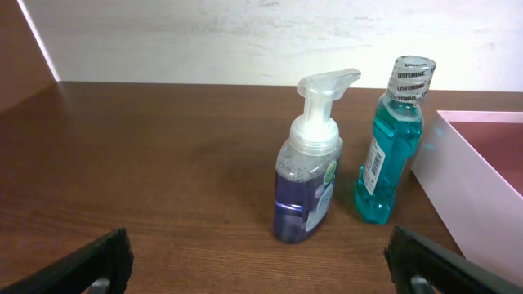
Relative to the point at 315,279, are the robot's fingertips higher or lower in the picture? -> higher
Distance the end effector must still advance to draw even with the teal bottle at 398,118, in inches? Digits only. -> 5.9
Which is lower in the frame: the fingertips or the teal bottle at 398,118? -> the fingertips
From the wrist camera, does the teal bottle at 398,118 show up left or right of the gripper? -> right
